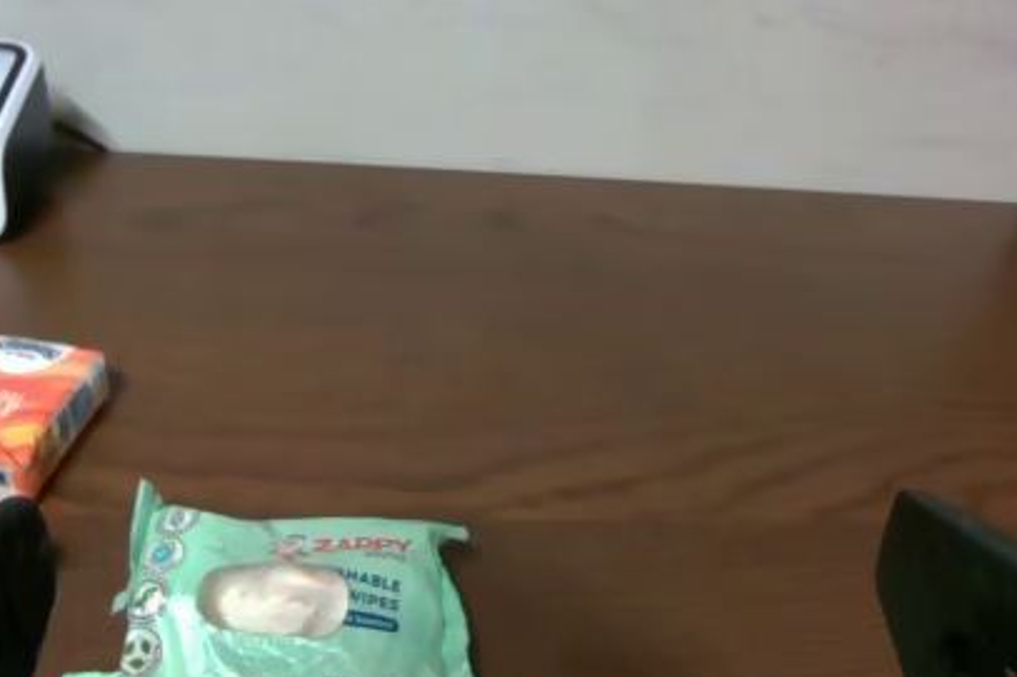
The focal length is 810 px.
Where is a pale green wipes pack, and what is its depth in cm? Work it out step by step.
Pixel: (338, 583)
Edges: (116, 607), (461, 607)
Span in the image = 461 - 116 = 345 px
Real span ≈ 10.4 cm
Depth = focal length × real span / span in the image = 810 × 10.4 / 345 = 24.4 cm
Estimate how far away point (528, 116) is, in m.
0.590
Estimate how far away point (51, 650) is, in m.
0.256
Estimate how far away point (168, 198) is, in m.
0.531
